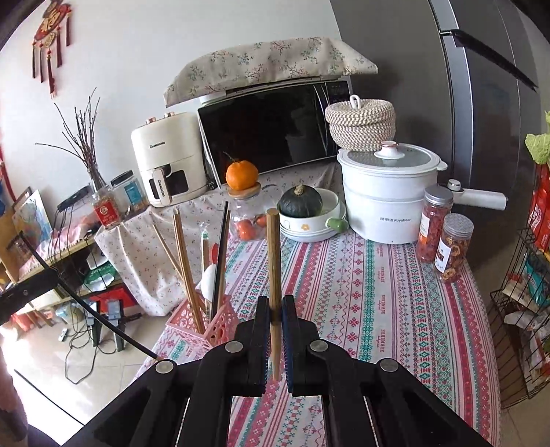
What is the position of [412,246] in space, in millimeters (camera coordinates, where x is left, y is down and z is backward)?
(-301, 43, -428)

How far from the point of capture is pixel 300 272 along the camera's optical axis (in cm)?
44.6

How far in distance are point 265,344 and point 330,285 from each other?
342mm

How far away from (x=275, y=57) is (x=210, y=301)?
59.2 cm

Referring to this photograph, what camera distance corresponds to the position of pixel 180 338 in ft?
1.160

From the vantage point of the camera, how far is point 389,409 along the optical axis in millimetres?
41

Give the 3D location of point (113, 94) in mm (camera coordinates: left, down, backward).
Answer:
(685, -574, -664)

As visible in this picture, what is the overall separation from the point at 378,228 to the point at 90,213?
1113 mm

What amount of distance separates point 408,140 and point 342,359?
0.766 meters

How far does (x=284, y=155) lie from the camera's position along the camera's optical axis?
0.653 metres

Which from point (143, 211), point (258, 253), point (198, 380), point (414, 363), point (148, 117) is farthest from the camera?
point (148, 117)

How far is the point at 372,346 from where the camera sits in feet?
0.894

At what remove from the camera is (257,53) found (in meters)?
0.470

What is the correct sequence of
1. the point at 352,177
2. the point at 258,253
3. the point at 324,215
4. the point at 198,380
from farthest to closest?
the point at 258,253 > the point at 324,215 > the point at 352,177 > the point at 198,380

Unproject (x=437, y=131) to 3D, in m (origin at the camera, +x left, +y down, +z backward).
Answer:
(-0.453, -0.274, -0.479)

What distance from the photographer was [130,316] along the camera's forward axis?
0.757 metres

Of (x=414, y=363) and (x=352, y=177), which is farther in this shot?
(x=352, y=177)

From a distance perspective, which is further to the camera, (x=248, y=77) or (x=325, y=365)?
(x=248, y=77)

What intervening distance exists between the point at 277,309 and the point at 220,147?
0.571m

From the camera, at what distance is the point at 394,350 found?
0.254 meters

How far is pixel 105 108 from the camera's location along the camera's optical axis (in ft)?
2.225

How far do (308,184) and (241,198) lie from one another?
284 millimetres

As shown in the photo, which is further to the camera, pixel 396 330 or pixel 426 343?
pixel 396 330
